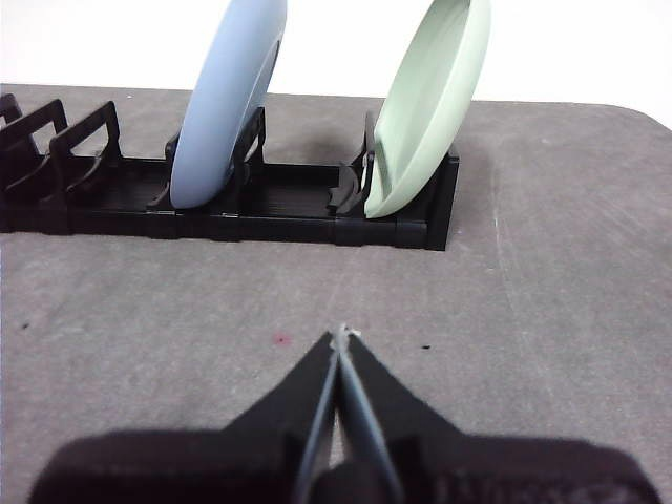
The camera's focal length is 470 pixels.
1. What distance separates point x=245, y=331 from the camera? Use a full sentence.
The picture puts point x=245, y=331 at a depth of 30.1 cm.
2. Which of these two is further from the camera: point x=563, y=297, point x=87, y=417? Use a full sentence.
Comparing point x=563, y=297 with point x=87, y=417, the object at greater depth is point x=563, y=297.
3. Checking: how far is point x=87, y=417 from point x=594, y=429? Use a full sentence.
A string stretched from point x=87, y=417 to point x=594, y=429 would measure 26.4 cm.
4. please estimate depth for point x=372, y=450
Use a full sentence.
The camera sees point x=372, y=450 at a depth of 8.4 cm.
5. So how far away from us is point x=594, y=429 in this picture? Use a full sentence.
Along the camera's viewing axis, point x=594, y=429 is 25.1 cm out.
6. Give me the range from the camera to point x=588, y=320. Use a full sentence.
The range from the camera to point x=588, y=320 is 32.0 cm.
